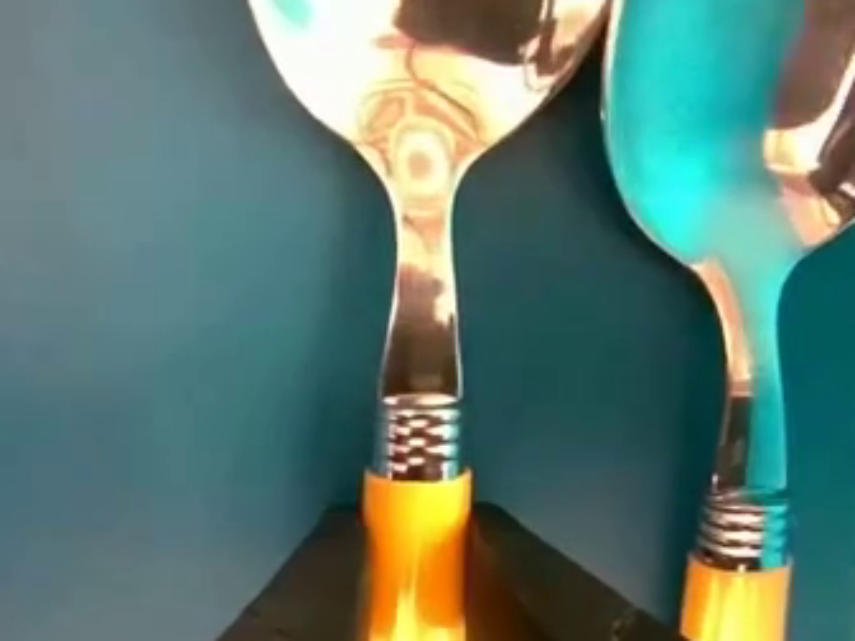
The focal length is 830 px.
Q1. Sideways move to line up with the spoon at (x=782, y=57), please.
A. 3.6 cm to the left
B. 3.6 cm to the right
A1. B

